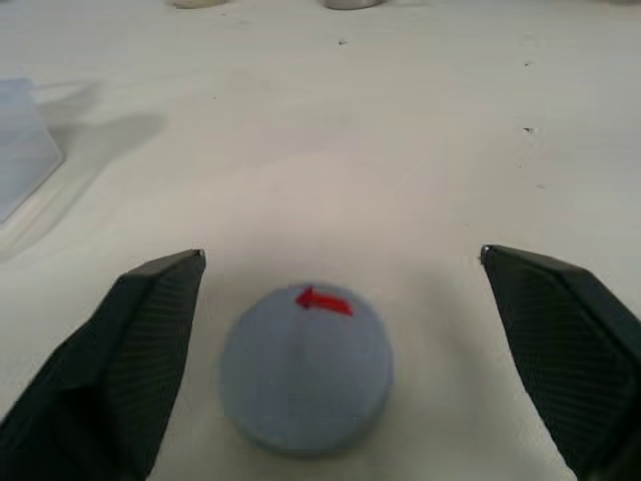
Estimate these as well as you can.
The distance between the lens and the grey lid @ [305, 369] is 9.8 centimeters.
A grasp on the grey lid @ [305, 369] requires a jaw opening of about 4.5 centimeters.
